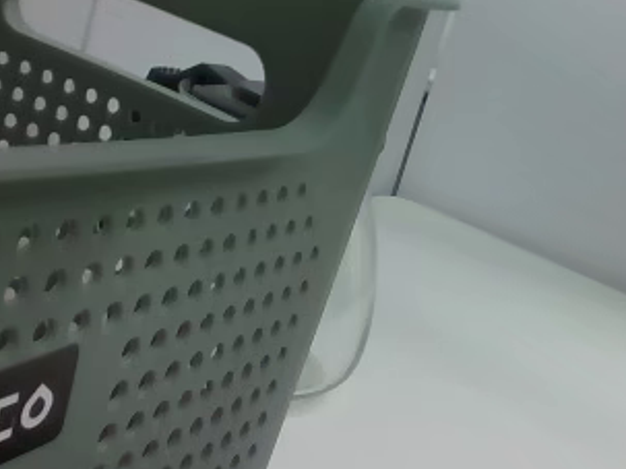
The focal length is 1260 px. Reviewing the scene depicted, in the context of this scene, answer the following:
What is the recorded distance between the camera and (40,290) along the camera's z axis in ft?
0.774

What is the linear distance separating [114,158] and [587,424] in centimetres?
43.2

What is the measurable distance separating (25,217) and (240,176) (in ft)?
0.220

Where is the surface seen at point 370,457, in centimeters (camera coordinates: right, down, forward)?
(2.3, 8.9, 50.8)

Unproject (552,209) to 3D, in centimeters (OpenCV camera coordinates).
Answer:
(17.3, -1.8, 90.8)

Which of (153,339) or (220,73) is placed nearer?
(153,339)

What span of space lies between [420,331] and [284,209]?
0.369 m

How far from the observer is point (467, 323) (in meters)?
0.706

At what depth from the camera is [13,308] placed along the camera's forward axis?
9.11 inches

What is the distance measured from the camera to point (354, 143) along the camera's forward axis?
12.78 inches

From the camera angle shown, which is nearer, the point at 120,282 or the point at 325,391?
the point at 120,282

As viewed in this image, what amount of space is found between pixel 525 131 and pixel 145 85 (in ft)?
1.714

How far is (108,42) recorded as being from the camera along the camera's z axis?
612 mm

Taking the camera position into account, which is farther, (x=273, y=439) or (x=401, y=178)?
(x=401, y=178)

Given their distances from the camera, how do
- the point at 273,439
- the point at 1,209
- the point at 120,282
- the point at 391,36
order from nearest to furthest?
the point at 1,209 → the point at 120,282 → the point at 391,36 → the point at 273,439

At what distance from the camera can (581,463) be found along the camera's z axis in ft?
1.850

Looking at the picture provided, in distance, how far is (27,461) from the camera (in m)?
0.254

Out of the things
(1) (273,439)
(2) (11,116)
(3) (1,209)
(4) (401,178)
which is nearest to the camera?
(3) (1,209)

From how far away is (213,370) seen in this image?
1.019 feet

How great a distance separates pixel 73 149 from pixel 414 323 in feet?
1.535

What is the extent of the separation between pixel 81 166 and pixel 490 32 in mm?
721

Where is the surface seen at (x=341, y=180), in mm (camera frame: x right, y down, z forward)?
(8, -14, 334)

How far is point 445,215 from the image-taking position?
0.927 m
